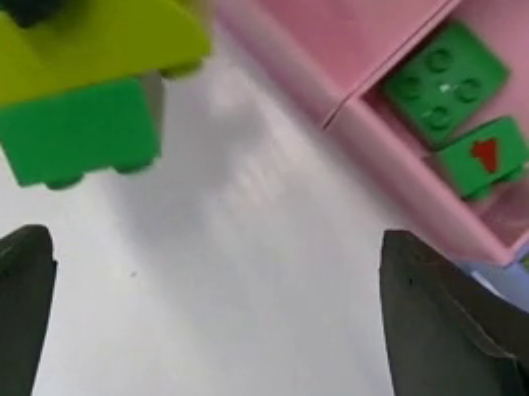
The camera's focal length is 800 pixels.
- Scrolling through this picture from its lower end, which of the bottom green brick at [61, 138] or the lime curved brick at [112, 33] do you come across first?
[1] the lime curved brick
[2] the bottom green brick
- [2] the bottom green brick
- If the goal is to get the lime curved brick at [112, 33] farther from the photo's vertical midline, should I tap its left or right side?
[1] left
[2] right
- [2] right
